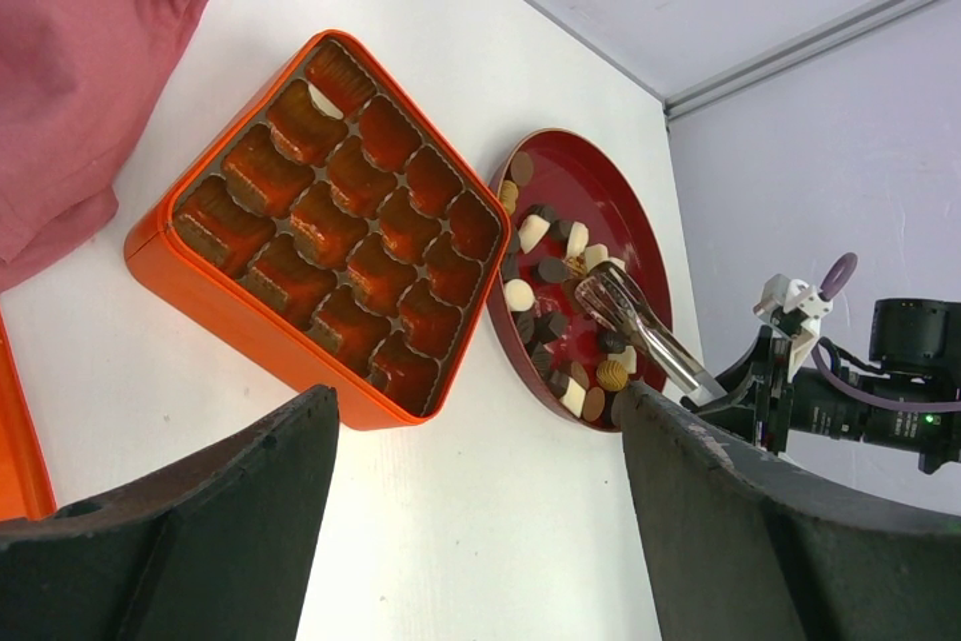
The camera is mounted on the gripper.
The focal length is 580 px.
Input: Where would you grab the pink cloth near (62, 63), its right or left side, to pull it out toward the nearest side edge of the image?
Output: left
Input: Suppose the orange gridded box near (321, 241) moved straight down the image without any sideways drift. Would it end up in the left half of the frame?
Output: yes
